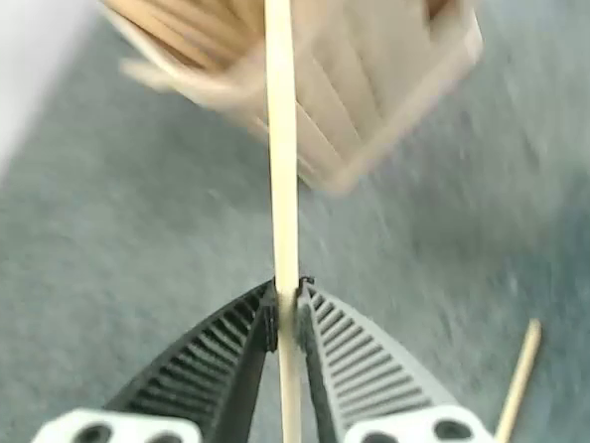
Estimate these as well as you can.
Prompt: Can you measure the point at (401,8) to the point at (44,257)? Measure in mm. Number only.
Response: 324

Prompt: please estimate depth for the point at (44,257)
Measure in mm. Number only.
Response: 364

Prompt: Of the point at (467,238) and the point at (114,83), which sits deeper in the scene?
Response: point at (114,83)

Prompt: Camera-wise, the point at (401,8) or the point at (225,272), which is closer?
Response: point at (401,8)

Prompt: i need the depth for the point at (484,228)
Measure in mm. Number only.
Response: 258

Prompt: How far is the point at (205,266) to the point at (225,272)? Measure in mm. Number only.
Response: 17

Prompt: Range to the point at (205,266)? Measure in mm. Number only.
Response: 315

